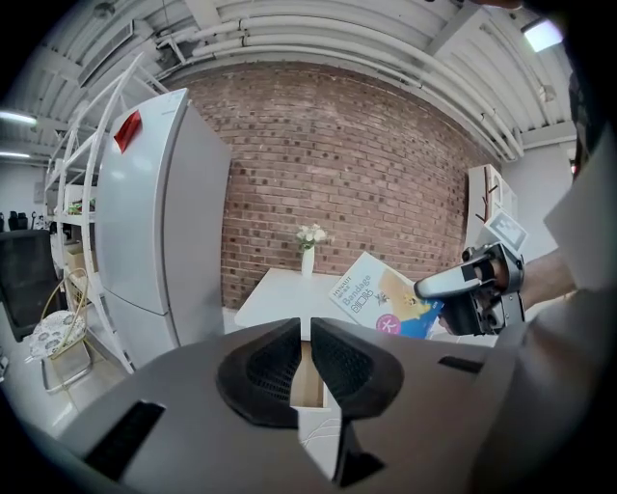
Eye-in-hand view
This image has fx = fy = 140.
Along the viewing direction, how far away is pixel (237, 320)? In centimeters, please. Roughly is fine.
Somewhere near 39 cm.
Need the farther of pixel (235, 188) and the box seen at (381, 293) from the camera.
Pixel (235, 188) is deeper.
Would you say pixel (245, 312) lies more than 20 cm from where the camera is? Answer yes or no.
yes
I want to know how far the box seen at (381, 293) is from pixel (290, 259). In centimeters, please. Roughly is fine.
My estimate is 81 cm.
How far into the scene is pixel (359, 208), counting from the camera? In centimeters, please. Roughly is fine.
Somewhere near 92 cm.
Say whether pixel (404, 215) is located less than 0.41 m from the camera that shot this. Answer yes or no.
no
